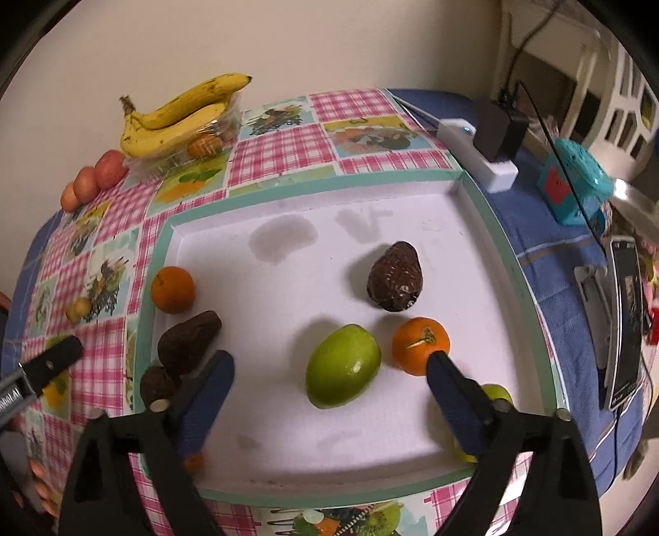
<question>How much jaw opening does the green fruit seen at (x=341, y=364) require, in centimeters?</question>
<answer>Somewhere near 3.6 cm.</answer>
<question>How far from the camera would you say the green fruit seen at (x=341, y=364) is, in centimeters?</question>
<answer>Close to 12.9 cm.</answer>
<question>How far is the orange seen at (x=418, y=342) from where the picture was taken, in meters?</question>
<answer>I'd say 0.132 m.</answer>
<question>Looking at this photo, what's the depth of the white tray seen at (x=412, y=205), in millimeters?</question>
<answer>215 mm.</answer>
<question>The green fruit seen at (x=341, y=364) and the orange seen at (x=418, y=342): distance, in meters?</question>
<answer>Looks like 0.044 m.</answer>
